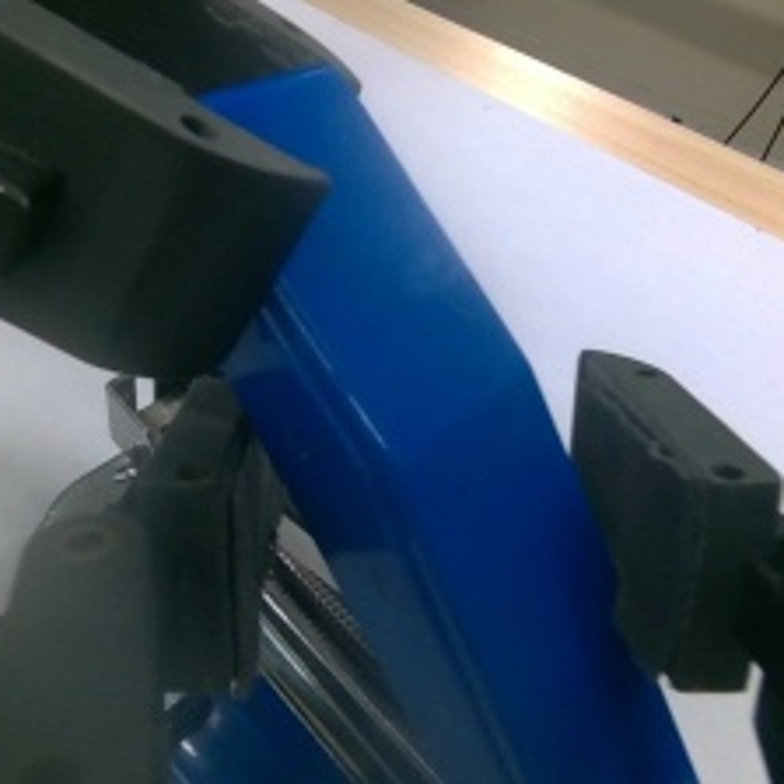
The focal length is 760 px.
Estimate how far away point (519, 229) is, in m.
0.245
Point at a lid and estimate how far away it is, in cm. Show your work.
Position in the image: (386, 348)
Edges: (303, 512), (536, 392)
Size in pixels = √((536 - 303)² + (512 - 392)²) = 262 px
Physical size ≈ 2.8 cm
Distance from the camera = focal length · physical size / size in pixels = 760 · 2.8 / 262 = 8.1 cm
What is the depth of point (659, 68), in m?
1.256
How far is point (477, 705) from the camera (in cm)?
8.1
